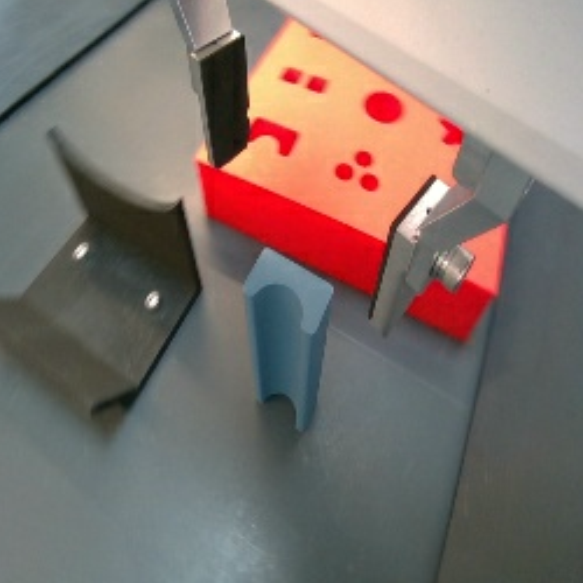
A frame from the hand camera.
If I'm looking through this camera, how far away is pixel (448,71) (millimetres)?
69 millimetres
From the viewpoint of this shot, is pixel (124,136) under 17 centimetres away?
no
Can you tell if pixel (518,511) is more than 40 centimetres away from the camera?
no
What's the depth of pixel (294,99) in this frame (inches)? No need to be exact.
13 inches
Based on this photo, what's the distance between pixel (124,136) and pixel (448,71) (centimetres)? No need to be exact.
37 centimetres
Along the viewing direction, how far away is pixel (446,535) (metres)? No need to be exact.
0.22 metres
